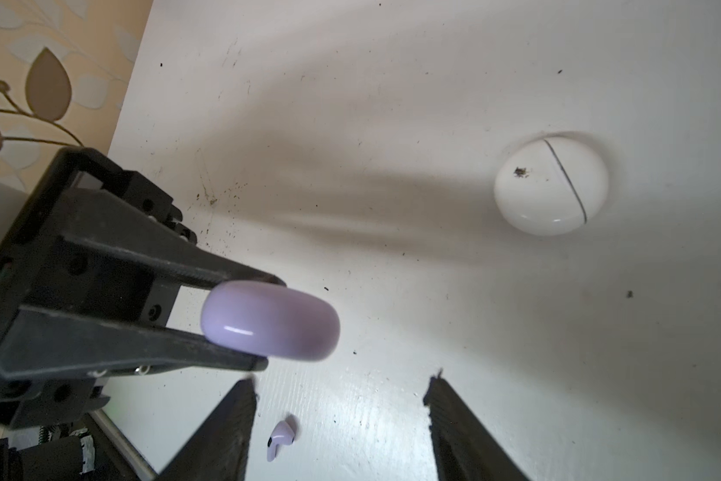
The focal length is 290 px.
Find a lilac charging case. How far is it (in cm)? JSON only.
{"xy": [269, 326], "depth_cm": 9.3}
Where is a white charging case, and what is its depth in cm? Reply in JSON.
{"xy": [550, 186], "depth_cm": 14.9}
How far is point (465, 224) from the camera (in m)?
0.19
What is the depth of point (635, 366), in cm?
13.5
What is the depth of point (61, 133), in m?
0.52
